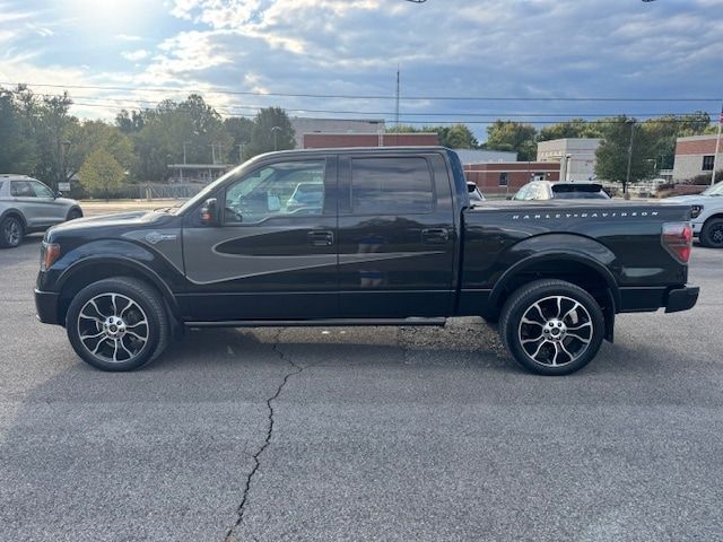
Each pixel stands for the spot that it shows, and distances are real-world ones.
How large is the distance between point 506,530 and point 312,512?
98cm

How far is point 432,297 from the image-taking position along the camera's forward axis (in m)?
4.70

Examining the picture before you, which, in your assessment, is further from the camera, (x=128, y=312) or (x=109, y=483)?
(x=128, y=312)

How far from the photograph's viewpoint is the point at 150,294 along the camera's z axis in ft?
15.3

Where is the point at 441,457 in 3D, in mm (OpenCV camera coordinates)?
(492, 1156, 3275)

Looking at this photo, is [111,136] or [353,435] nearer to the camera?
[353,435]

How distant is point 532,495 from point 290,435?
157 cm

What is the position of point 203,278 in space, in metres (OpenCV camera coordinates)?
(-1.38, 0.06, 4.64)

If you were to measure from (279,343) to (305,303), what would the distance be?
101 centimetres

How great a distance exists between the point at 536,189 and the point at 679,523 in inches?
448

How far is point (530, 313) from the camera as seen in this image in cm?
463

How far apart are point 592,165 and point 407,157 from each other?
7440 centimetres

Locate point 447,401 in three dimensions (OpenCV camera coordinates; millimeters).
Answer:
(670, 1011, 4105)

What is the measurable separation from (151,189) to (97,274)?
194 feet

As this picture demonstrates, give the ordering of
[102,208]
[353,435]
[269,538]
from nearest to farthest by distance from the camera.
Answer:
1. [269,538]
2. [353,435]
3. [102,208]

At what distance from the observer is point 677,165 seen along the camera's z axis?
176 ft

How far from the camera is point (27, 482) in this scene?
3.02 metres

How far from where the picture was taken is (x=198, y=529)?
2.63 m

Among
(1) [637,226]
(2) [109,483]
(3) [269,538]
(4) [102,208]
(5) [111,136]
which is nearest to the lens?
(3) [269,538]

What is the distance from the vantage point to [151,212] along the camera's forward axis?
17.4ft

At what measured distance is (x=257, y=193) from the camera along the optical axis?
15.3 feet

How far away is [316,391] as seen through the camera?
4.31m
